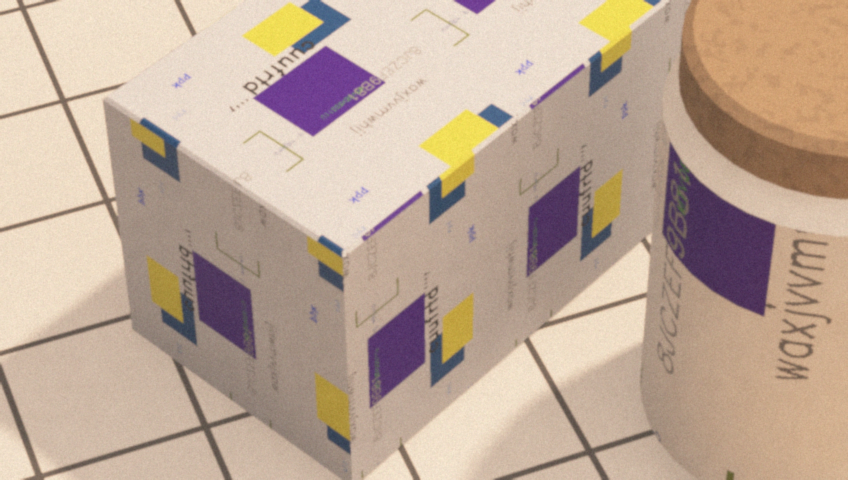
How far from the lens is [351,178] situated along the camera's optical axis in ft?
1.724

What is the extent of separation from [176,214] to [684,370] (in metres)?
0.111

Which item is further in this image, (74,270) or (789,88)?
(74,270)

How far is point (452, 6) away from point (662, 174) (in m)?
0.070

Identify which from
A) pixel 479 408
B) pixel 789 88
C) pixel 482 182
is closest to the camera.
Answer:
pixel 789 88

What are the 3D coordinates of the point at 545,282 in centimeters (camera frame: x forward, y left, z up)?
(58.5, -2.7, -1.0)

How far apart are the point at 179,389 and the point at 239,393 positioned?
0.016 metres

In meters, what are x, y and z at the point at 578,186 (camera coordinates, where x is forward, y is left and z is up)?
(0.574, -0.034, 0.012)

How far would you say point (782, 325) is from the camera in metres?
0.511

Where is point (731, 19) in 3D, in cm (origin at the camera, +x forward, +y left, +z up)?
(50.3, -5.9, 4.2)

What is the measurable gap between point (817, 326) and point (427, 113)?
9.2 centimetres

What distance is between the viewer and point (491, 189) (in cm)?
54.4

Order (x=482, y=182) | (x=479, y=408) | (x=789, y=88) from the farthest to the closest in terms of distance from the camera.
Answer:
(x=479, y=408) → (x=482, y=182) → (x=789, y=88)

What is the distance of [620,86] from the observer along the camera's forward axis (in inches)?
22.29

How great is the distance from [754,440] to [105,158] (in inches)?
7.30

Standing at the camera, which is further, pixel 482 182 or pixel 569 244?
pixel 569 244

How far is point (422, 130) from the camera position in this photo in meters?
0.535

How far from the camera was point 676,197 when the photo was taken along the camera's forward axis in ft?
1.682

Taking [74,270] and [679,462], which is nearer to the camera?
[679,462]

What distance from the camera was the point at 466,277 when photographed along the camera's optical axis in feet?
1.821

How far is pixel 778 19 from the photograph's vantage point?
502 mm

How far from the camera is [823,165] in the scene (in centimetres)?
48.2

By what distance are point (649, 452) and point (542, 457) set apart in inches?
0.92
